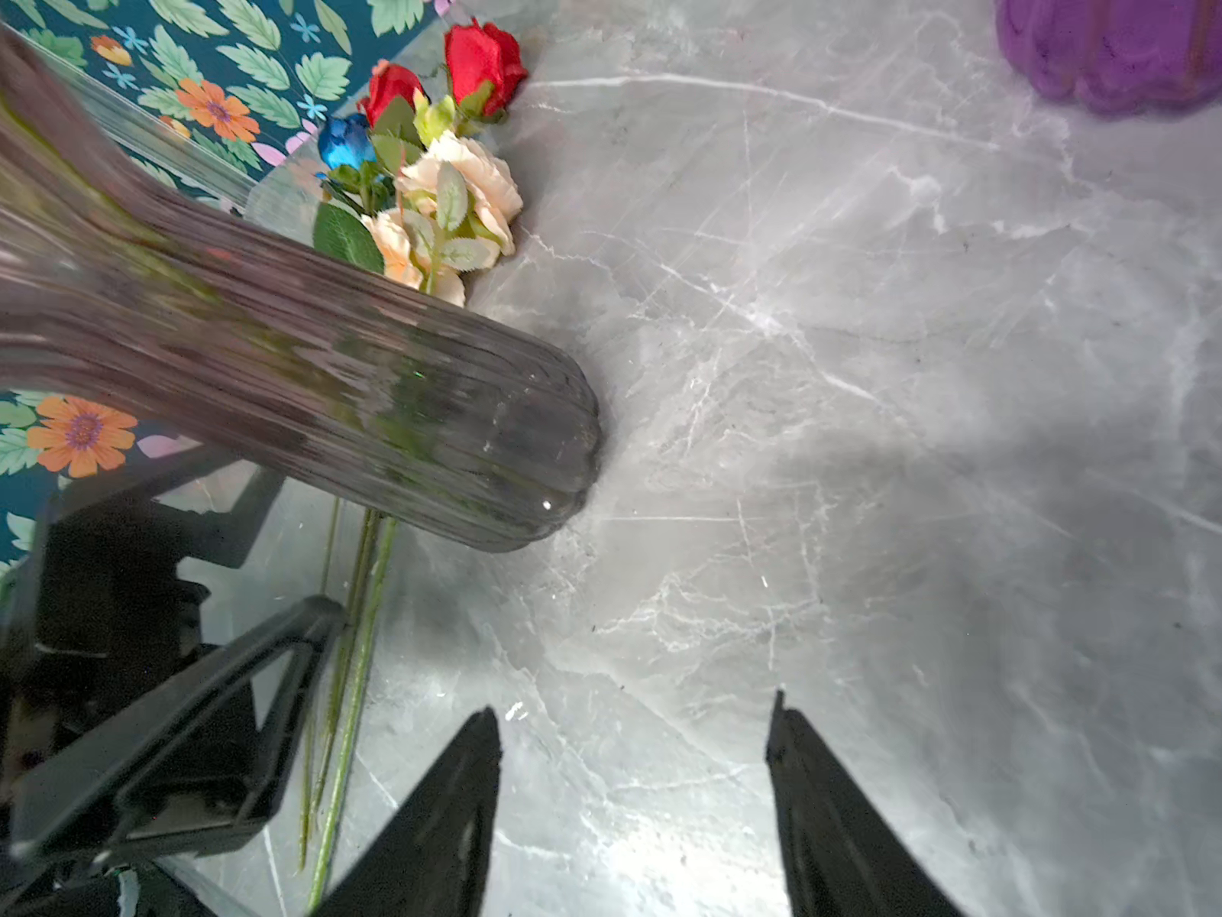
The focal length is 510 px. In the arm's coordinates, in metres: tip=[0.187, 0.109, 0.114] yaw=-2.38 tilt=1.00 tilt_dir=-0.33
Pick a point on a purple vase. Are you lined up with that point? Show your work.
Purple vase: pixel (1123, 55)
Spot straight below the gripper: (803, 699)
Error right in the image: about 0.125 m
Error up in the image: about 0.172 m
Image right, in the arm's axes = (cos(yaw), sin(yaw)) = (cos(-2.38), sin(-2.38)) = (-0.724, -0.690)
Image up, in the arm's axes = (-sin(yaw), cos(yaw)) = (0.690, -0.724)
Move = error right * image right + error up * image up = 0.125 * (-0.724, -0.690) + 0.172 * (0.690, -0.724) = (0.028, -0.211) m
New position = tip + move = (0.187, 0.109) + (0.028, -0.211) = (0.215, -0.102) m
Distance to move = sqrt(0.028^2 + (-0.211)^2) = 0.213 m
Lined up (within 0.02 m)? 0.213 >= 0.02, so no
